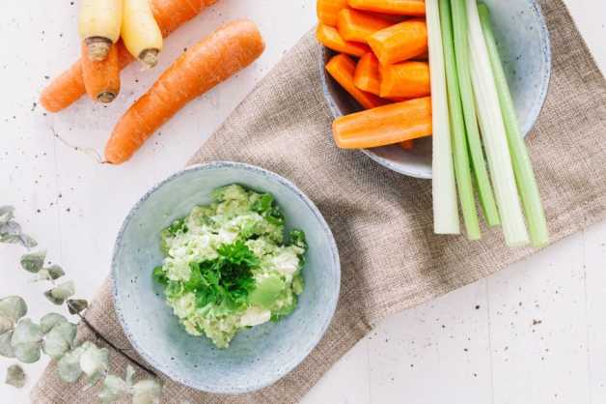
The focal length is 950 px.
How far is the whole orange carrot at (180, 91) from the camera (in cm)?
68.8
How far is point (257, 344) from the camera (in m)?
0.646
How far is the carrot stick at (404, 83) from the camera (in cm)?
61.2
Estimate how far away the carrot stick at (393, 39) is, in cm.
60.6
